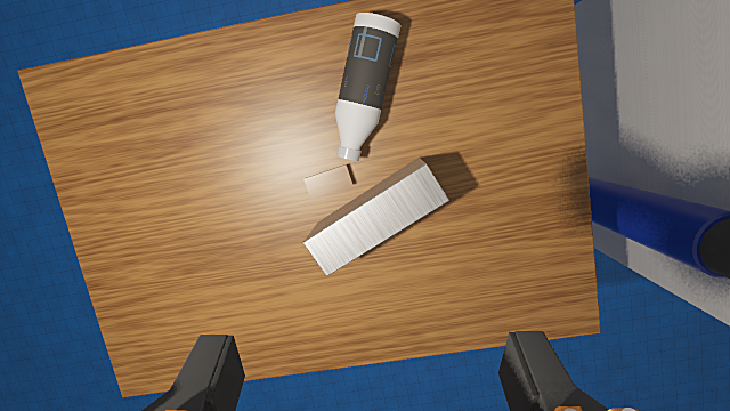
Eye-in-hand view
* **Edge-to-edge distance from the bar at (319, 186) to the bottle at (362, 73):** 0.4 in
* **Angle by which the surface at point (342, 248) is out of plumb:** 90 deg
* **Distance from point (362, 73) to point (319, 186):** 6.2 in
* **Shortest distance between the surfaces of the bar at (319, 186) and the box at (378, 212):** 0.7 in
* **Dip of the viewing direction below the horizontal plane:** 79 deg
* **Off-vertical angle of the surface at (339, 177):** 90 deg
